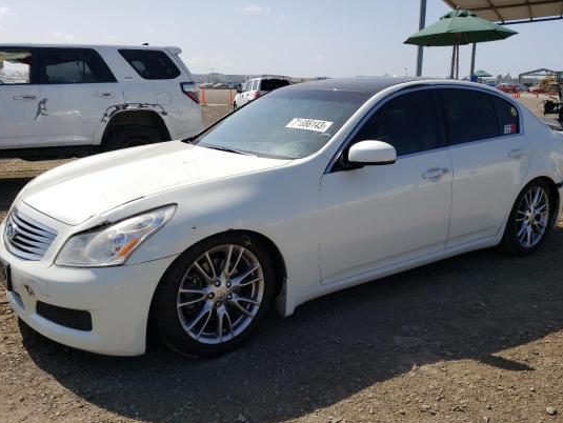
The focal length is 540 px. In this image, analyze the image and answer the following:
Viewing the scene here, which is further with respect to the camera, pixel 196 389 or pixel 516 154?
pixel 516 154

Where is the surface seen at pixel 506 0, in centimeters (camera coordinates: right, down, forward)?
(703, -659, 1687)

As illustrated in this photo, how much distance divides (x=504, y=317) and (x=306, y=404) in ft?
5.70

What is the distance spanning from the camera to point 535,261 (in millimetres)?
4778

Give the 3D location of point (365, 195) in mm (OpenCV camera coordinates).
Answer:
(544, -105, 3491)

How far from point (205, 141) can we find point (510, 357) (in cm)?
260

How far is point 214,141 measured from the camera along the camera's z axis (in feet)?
13.5

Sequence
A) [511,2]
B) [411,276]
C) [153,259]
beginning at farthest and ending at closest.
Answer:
[511,2]
[411,276]
[153,259]

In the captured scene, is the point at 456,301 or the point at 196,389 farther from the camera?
the point at 456,301

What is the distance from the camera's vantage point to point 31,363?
3.06 m

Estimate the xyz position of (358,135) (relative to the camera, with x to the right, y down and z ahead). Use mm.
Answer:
(510, -506, 3596)

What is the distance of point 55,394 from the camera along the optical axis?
9.14 ft

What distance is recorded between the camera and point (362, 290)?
13.5ft

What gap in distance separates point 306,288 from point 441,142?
1575 mm

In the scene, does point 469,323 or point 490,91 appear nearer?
point 469,323

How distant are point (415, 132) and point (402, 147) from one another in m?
0.22

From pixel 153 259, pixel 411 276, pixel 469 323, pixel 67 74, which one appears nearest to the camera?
pixel 153 259

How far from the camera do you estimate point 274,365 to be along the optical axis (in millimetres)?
3060

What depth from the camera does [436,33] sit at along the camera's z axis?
36.0 ft

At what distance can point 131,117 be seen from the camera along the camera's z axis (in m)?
7.83

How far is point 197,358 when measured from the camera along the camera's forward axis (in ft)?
10.1

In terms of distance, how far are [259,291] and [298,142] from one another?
104cm

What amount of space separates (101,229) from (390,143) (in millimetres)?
2022
